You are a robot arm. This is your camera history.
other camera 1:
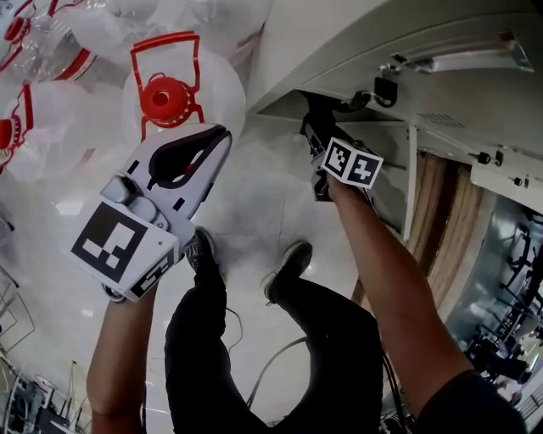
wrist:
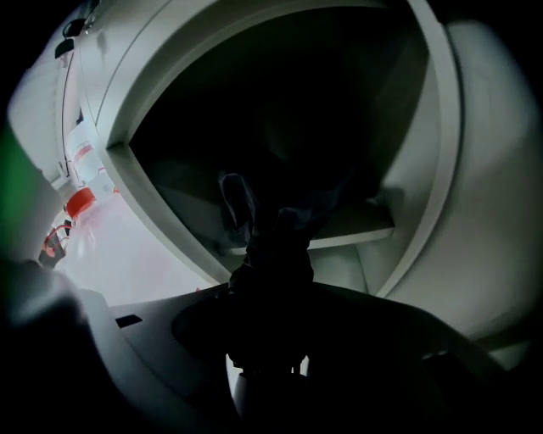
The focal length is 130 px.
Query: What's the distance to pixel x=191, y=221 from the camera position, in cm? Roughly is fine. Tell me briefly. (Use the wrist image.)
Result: Estimated at 18 centimetres.
